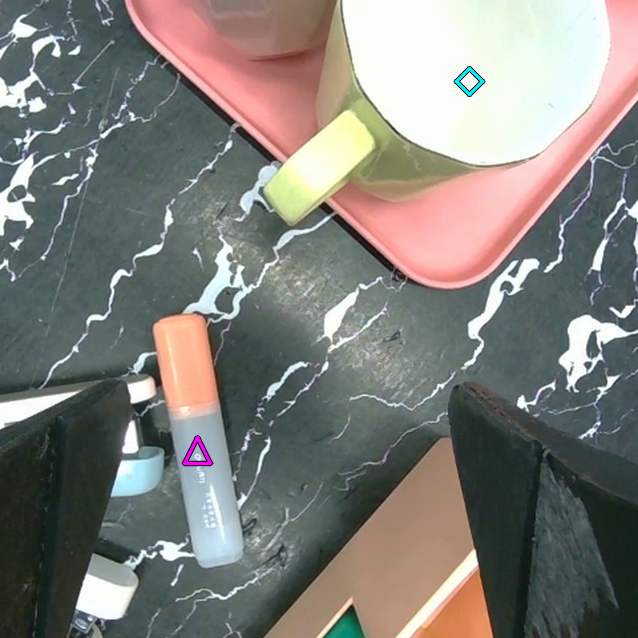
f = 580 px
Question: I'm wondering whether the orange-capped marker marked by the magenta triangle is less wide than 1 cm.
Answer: No.

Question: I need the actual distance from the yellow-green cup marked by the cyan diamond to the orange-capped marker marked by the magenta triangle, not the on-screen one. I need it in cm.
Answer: ~19 cm.

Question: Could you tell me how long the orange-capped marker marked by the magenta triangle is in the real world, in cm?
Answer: ~12 cm.

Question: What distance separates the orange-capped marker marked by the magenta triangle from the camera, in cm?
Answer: ~26 cm.

